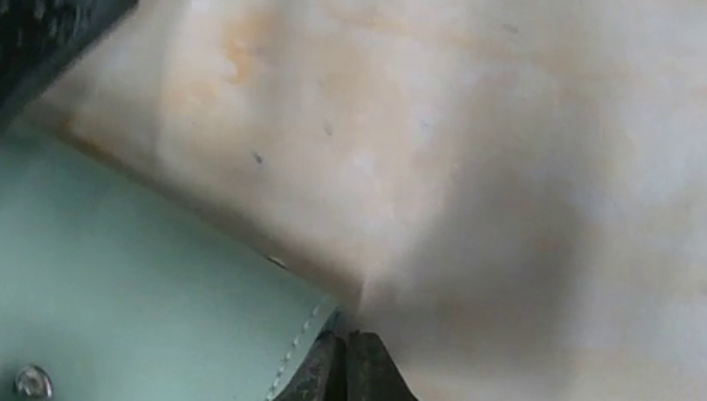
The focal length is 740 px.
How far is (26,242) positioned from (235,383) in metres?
0.05

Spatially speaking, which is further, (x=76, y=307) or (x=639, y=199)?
(x=76, y=307)

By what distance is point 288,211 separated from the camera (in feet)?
0.50

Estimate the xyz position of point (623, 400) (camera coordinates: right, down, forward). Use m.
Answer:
(0.051, 0.038, 0.136)

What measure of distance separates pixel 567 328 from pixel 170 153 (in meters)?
0.09

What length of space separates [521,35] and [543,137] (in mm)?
19

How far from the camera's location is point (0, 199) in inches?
6.15

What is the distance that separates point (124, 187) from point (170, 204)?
1.0 centimetres

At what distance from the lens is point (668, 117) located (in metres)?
0.13

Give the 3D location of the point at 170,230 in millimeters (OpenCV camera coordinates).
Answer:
(-38, 6, 154)

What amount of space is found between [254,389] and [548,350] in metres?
0.06

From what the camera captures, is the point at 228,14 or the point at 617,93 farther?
the point at 228,14

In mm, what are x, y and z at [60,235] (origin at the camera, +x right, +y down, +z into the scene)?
(-60, 7, 154)

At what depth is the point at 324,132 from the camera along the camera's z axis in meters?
0.15

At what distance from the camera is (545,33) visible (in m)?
0.13

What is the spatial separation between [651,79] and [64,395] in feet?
0.43

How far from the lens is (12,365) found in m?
0.16

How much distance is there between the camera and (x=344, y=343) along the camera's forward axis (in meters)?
0.14

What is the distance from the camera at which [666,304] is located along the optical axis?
0.13 meters

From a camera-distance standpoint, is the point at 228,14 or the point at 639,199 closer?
the point at 639,199

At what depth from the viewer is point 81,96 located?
0.17 meters
